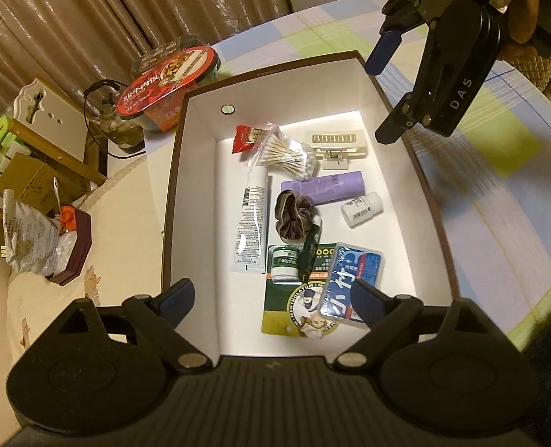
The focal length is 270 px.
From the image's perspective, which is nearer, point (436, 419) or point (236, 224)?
point (436, 419)

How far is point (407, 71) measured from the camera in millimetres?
405

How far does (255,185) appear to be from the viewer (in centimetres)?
35.2

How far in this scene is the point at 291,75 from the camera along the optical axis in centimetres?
32.5

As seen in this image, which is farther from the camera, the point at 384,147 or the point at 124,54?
the point at 124,54

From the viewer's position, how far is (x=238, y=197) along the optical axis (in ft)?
1.25

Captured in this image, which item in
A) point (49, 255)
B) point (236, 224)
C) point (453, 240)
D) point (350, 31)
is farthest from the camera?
point (49, 255)

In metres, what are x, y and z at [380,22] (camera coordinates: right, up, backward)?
(0.253, 0.477, -0.480)

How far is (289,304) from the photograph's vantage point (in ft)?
1.00

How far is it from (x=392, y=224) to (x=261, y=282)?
17.6 centimetres

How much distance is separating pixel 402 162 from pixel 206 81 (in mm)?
341

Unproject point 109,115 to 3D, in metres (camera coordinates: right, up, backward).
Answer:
(-0.653, 0.423, -0.864)

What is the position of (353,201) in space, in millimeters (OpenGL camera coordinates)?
(92, 25, -312)

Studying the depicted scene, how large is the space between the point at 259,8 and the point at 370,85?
1.42m

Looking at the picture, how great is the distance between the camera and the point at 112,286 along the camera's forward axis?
70.5 cm

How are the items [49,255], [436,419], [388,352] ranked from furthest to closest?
[49,255], [388,352], [436,419]

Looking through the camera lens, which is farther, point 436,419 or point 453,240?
point 453,240

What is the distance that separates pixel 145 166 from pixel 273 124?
612 millimetres

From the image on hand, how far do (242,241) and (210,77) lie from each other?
291 mm

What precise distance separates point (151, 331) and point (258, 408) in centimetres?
4.3

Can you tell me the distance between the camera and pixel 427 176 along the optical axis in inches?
12.88

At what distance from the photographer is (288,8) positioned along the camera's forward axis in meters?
1.22

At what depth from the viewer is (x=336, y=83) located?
337 mm
